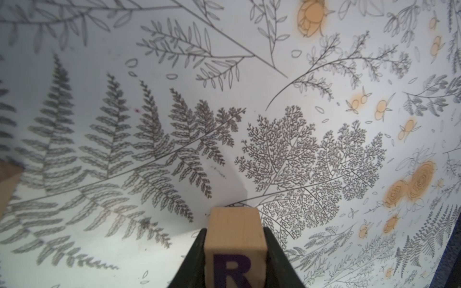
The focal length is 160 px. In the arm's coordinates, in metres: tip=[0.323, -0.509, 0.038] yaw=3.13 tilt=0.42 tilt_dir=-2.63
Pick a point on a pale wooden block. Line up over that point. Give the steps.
Pale wooden block: at (234, 223)
Going straight down, the gripper lands at: (232, 234)
Gap right in the picture ≈ -0.001 m
Gap up in the picture ≈ 0.013 m
Picture right, in the arm's axes = (cos(yaw), sin(yaw)) = (cos(3.13), sin(3.13)) = (-1.000, 0.012)
Picture up, in the arm's axes = (-sin(yaw), cos(yaw)) = (-0.012, -1.000)
Move = gap right × picture right + gap up × picture up = -0.001 × (-1.000, 0.012) + 0.013 × (-0.012, -1.000) = (0.001, -0.013) m
Target = tip + move = (0.323, -0.509) + (0.001, -0.013) = (0.324, -0.522) m
Distance to move = √(0.001² + (-0.013)²) = 0.013 m
Lined up before the move (within 0.02 m)? 0.013 < 0.02, so yes
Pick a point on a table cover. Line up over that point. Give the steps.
Table cover: at (175, 99)
Going straight down, the gripper lands at: (232, 234)
Gap right in the picture ≈ -0.025 m
Gap up in the picture ≈ 0.073 m
Picture right, in the arm's axes = (cos(yaw), sin(yaw)) = (cos(3.13), sin(3.13)) = (-1.000, 0.012)
Picture up, in the arm's axes = (-sin(yaw), cos(yaw)) = (-0.012, -1.000)
Move = gap right × picture right + gap up × picture up = -0.025 × (-1.000, 0.012) + 0.073 × (-0.012, -1.000) = (0.024, -0.073) m
Target = tip + move = (0.323, -0.509) + (0.024, -0.073) = (0.347, -0.582) m
Distance to move = √(0.024² + (-0.073)²) = 0.077 m
Lined up before the move (within 0.02 m)? 0.077 ≥ 0.02, so no
